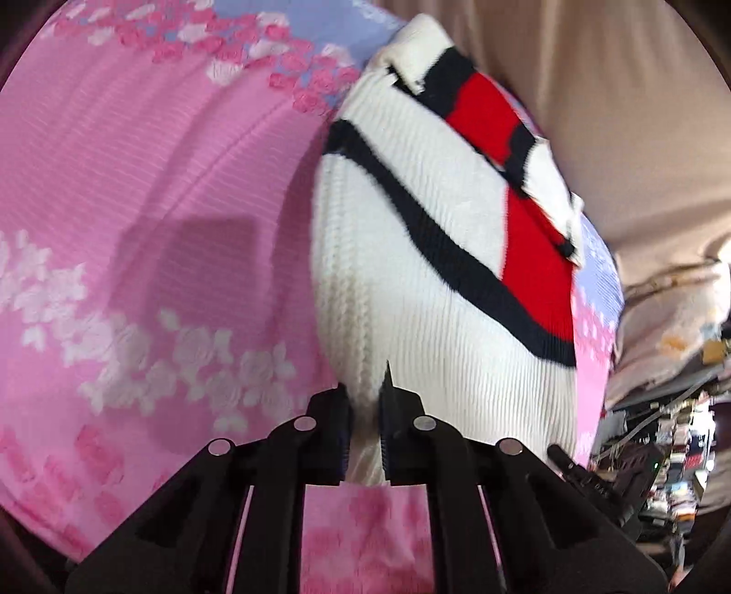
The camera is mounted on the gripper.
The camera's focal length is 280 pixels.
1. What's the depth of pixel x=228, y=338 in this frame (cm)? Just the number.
15.2
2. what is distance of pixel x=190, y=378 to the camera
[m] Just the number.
0.137
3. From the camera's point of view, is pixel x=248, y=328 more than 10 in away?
nope
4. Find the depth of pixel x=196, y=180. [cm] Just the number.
14.7
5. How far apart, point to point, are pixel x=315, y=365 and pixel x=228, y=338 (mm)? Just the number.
59
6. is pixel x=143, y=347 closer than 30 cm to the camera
yep
